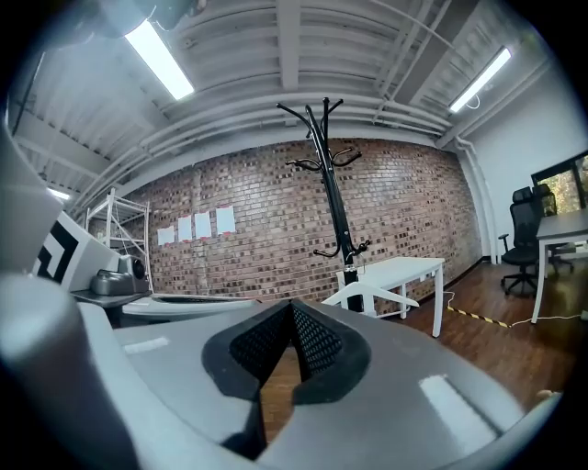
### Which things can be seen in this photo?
A black coat rack, a white table, a desk, black office chairs, white shelving, papers on a brick wall, ceiling lights and a gripper are in view.

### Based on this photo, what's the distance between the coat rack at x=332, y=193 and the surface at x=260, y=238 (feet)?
approx. 3.5 ft

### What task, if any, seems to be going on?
No clear task; the gripper looks empty

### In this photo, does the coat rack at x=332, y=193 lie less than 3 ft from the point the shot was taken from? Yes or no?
yes

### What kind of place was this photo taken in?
An office or workshop room

